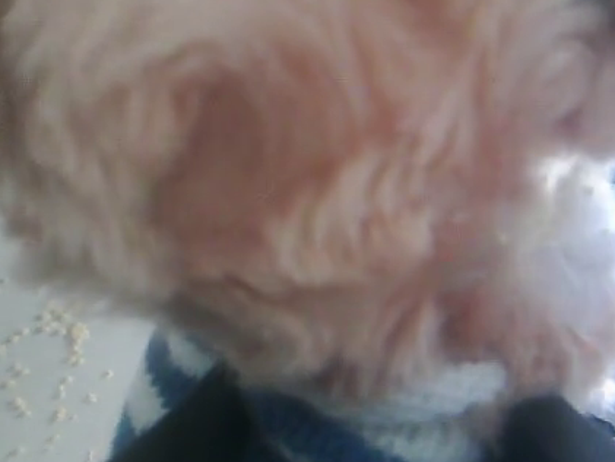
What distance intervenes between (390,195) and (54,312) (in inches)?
4.73

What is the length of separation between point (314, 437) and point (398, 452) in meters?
0.010

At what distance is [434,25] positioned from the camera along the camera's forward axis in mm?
76

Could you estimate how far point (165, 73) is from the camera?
77 mm

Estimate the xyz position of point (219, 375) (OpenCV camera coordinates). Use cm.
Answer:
(-1.2, 2.0, 9.9)

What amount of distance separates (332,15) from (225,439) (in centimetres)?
5.2

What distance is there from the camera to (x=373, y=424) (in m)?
0.086

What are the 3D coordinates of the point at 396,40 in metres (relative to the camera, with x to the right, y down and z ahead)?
(0.010, -0.020, 0.077)

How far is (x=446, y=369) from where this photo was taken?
0.281ft

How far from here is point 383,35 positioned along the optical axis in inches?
3.02

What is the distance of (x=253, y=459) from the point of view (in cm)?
9.3

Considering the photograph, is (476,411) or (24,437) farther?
(24,437)

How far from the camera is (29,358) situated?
0.561 feet

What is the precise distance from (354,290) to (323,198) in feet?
0.037

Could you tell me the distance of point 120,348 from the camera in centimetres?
20.1

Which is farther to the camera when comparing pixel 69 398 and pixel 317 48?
pixel 69 398

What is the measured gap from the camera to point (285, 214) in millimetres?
80

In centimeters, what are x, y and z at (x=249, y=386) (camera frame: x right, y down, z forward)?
(-0.8, 2.0, 9.4)

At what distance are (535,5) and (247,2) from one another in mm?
31

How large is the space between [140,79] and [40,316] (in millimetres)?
109
